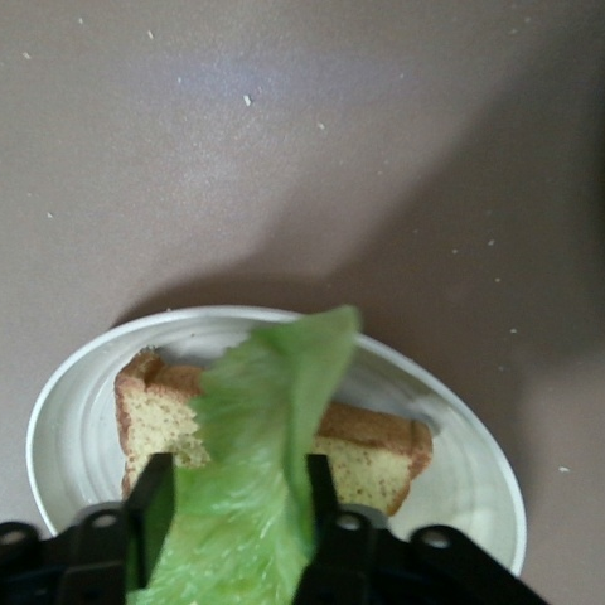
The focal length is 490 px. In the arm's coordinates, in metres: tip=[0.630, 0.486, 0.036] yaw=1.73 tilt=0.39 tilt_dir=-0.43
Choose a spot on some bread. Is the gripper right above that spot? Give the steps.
Bread: at (380, 460)
Spot straight below the gripper: (242, 480)
Gap right in the picture ≈ 0.045 m
Gap up in the picture ≈ 0.002 m
Picture right, in the arm's axes = (cos(yaw), sin(yaw)) = (cos(1.73), sin(1.73)) = (-0.159, 0.987)
Picture up, in the arm's axes = (-sin(yaw), cos(yaw)) = (-0.987, -0.159)
Move = gap right * picture right + gap up * picture up = 0.045 * (-0.159, 0.987) + 0.002 * (-0.987, -0.159) = (-0.009, 0.044) m
New position = tip + move = (0.630, 0.486) + (-0.009, 0.044) = (0.621, 0.530) m
Length of the move = sqrt((-0.009)^2 + 0.044^2) = 0.045 m
Lined up (within 0.02 m)? 0.045 >= 0.02, so no
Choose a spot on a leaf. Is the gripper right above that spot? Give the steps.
Leaf: at (259, 430)
Spot straight below the gripper: (242, 480)
Gap right in the picture ≈ 0.004 m
Gap up in the picture ≈ 0.017 m
Picture right, in the arm's axes = (cos(yaw), sin(yaw)) = (cos(1.73), sin(1.73)) = (-0.159, 0.987)
Picture up, in the arm's axes = (-sin(yaw), cos(yaw)) = (-0.987, -0.159)
Move = gap right * picture right + gap up * picture up = 0.004 * (-0.159, 0.987) + 0.017 * (-0.987, -0.159) = (-0.017, 0.001) m
New position = tip + move = (0.630, 0.486) + (-0.017, 0.001) = (0.613, 0.487) m
Length of the move = sqrt((-0.017)^2 + 0.001^2) = 0.017 m
Lined up (within 0.02 m)? 0.017 < 0.02, so yes
